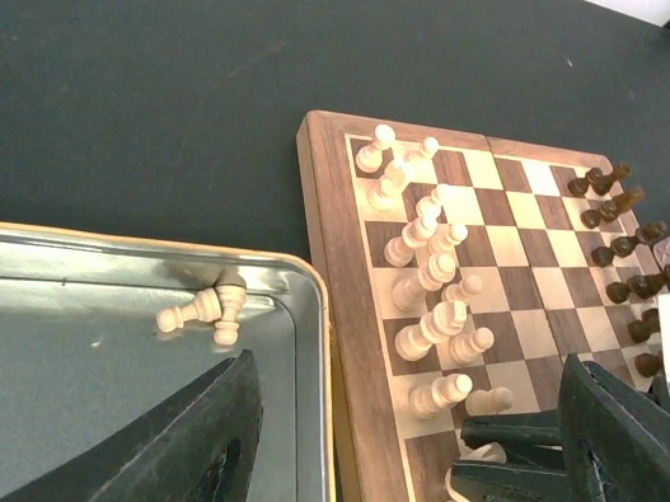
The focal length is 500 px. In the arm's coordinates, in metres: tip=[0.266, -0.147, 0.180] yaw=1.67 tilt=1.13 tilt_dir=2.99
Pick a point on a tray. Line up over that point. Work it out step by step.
Tray: pixel (89, 362)
Spot straight below the gripper: (236, 487)
Error right in the picture: about -0.074 m
Error up in the picture: about 0.045 m
Picture right, in the arm's axes = (cos(yaw), sin(yaw)) = (cos(1.67), sin(1.67)) = (-0.099, 0.995)
Picture up, in the arm's axes = (-sin(yaw), cos(yaw)) = (-0.995, -0.099)
Move = error right * picture right + error up * picture up = -0.074 * (-0.099, 0.995) + 0.045 * (-0.995, -0.099) = (-0.037, -0.078) m
Target = tip + move = (0.266, -0.147) + (-0.037, -0.078) = (0.229, -0.225) m
Distance to move = sqrt((-0.037)^2 + (-0.078)^2) = 0.086 m
Lined up to begin with (within 0.02 m)? 0.086 >= 0.02, so no
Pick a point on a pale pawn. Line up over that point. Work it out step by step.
Pale pawn: pixel (439, 324)
Spot straight below the gripper: (236, 487)
Error right in the picture: about 0.067 m
Error up in the picture: about 0.066 m
Picture right, in the arm's axes = (cos(yaw), sin(yaw)) = (cos(1.67), sin(1.67)) = (-0.099, 0.995)
Picture up, in the arm's axes = (-sin(yaw), cos(yaw)) = (-0.995, -0.099)
Move = error right * picture right + error up * picture up = 0.067 * (-0.099, 0.995) + 0.066 * (-0.995, -0.099) = (-0.072, 0.060) m
Target = tip + move = (0.266, -0.147) + (-0.072, 0.060) = (0.194, -0.087) m
Distance to move = sqrt((-0.072)^2 + 0.060^2) = 0.094 m
Lined up to begin with (within 0.02 m)? 0.094 >= 0.02, so no
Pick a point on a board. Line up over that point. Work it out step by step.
Board: pixel (547, 309)
Spot straight below the gripper: (236, 487)
Error right in the picture: about 0.173 m
Error up in the picture: about 0.113 m
Picture right, in the arm's axes = (cos(yaw), sin(yaw)) = (cos(1.67), sin(1.67)) = (-0.099, 0.995)
Picture up, in the arm's axes = (-sin(yaw), cos(yaw)) = (-0.995, -0.099)
Move = error right * picture right + error up * picture up = 0.173 * (-0.099, 0.995) + 0.113 * (-0.995, -0.099) = (-0.130, 0.161) m
Target = tip + move = (0.266, -0.147) + (-0.130, 0.161) = (0.136, 0.014) m
Distance to move = sqrt((-0.130)^2 + 0.161^2) = 0.207 m
Lined up to begin with (within 0.02 m)? 0.207 >= 0.02, so no
